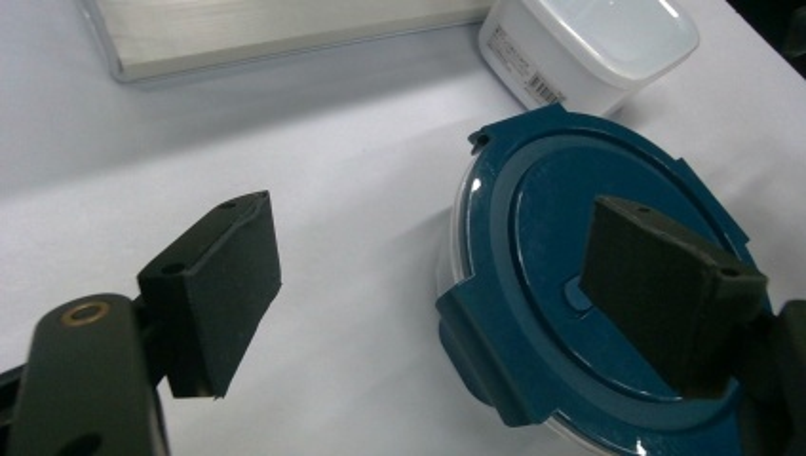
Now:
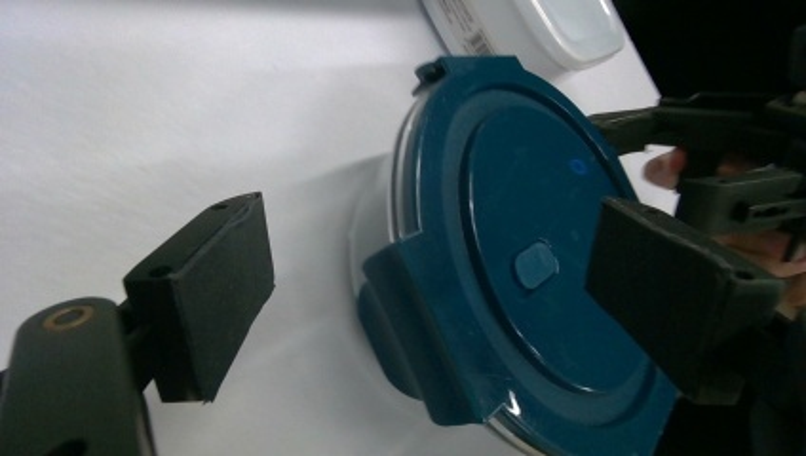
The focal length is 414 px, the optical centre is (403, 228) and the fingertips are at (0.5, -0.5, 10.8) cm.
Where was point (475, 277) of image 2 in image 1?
[527, 305]
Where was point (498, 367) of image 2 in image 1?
[552, 378]
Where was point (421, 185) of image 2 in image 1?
[471, 239]
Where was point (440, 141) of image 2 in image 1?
[486, 198]
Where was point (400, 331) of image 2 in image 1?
[468, 353]
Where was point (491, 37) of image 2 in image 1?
[547, 76]
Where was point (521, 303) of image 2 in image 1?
[573, 323]
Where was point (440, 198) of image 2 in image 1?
[488, 246]
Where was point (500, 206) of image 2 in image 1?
[547, 241]
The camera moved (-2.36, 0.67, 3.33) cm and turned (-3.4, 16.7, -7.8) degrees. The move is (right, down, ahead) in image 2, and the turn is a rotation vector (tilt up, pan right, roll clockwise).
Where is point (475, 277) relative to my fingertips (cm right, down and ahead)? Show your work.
Match in image 1: (527, 305)
Lens distortion: small
Without the rotation = (527, 305) rotated by (3.4, -16.7, 7.8) degrees = (393, 285)
Disparity in x = 393 − 475 = -82 px
Pixels from centre = 393 − 403 = -10 px
Depth = (focal length × move right − pixels from centre × move ahead) / disparity = (414 × (-2.36) − (-10) × 3.33) / (-82) = (-977.04 − (-33.3)) / (-82) = -943.74 / (-82) = 11.5 cm
Right of the camera = (x − centre x) × depth / focal length = (475 − 403) × 11.5 / 414 = 2.0 cm
Down from the camera = (y − centre y) × depth / focal length = (277 − 228) × 11.5 / 414 = 1.4 cm
Offset = (right, down, depth) − fingertips = (2.0, 1.4, 11.5) − (0.5, -0.5, 10.8) = (1.5, 1.9, 0.7) cm
Between the fingers? no
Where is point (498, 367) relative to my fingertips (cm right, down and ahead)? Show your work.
Match in image 1: (552, 378)
Lens distortion: small
Without the rotation = (552, 378) rotated by (3.4, -16.7, 7.8) degrees = (406, 353)
Disparity in x = 406 − 498 = -92 px
Pixels from centre = 406 − 403 = 3 px
Depth = (focal length × move right − pixels from centre × move ahead) / disparity = (414 × (-2.36) − 3 × 3.33) / (-92) = (-977.04 − 9.99) / (-92) = -987.03 / (-92) = 10.7 cm
Right of the camera = (x − centre x) × depth / focal length = (498 − 403) × 10.7 / 414 = 2.5 cm
Down from the camera = (y − centre y) × depth / focal length = (367 − 228) × 10.7 / 414 = 3.6 cm
Offset = (right, down, depth) − fingertips = (2.5, 3.6, 10.7) − (0.5, -0.5, 10.8) = (2.0, 4.1, -0.1) cm
Between the fingers? no
